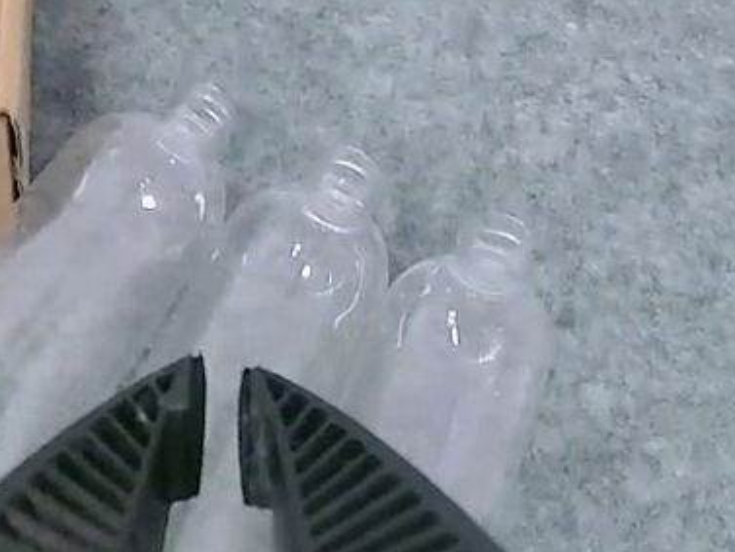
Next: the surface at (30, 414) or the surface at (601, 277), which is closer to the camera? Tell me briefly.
Looks like the surface at (30, 414).
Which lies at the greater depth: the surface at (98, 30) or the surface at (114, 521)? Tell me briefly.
The surface at (98, 30).
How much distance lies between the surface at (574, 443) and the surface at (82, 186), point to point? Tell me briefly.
Just about 142 mm.
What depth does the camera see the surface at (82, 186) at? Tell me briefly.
220 mm.
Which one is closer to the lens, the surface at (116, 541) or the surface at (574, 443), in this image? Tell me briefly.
The surface at (116, 541) is closer to the camera.
